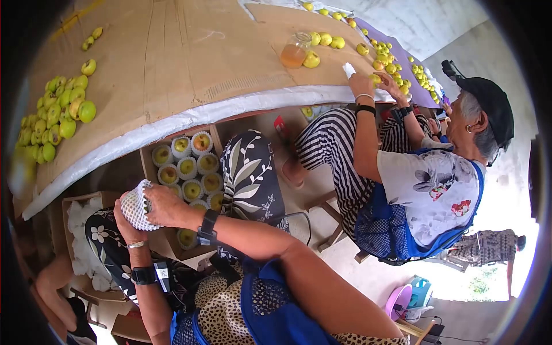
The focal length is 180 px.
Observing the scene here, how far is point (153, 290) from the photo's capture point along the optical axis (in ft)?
0.77

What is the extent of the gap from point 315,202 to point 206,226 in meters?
0.65

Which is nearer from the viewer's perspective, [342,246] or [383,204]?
[383,204]

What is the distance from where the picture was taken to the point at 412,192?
0.32 meters

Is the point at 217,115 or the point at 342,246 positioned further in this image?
the point at 342,246

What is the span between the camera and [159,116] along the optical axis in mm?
319

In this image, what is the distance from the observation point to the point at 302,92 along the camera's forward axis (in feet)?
1.49

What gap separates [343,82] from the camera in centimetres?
52.7

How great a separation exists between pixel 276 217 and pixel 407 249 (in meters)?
0.41

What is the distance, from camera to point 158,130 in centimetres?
32.5

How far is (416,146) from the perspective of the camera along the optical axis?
56.0cm

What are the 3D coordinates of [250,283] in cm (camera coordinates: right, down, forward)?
(-3.8, 16.6, 24.1)

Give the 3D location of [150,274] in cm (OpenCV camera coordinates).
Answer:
(-24.3, 18.7, 24.4)

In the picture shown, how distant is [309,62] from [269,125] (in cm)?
43.1

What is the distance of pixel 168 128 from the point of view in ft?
1.10

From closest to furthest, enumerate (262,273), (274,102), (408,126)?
(262,273) → (274,102) → (408,126)

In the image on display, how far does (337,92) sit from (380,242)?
0.50 meters

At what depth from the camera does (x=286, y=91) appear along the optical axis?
1.425 ft

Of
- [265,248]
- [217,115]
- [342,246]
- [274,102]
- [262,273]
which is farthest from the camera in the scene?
[342,246]

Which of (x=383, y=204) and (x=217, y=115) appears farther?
(x=383, y=204)

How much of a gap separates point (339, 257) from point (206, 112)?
940 millimetres

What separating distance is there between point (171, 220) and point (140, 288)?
0.17 meters

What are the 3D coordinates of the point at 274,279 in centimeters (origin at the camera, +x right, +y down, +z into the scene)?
(0.0, 16.3, 25.2)
